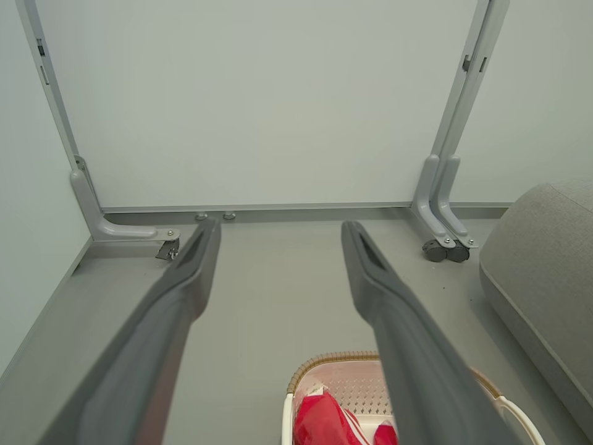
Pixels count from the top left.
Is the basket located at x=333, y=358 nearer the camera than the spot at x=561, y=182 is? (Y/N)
Y
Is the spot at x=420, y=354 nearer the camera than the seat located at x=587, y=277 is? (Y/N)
Y
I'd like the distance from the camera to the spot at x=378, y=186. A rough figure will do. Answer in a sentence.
The spot at x=378, y=186 has a depth from the camera of 92 centimetres.
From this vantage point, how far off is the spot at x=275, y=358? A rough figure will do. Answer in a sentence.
Measured from the camera, the spot at x=275, y=358 is 60 centimetres away.
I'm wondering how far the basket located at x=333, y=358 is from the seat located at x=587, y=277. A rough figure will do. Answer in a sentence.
From the seat located at x=587, y=277 to the basket located at x=333, y=358 it is 40 centimetres.
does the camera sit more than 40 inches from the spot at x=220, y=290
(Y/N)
N
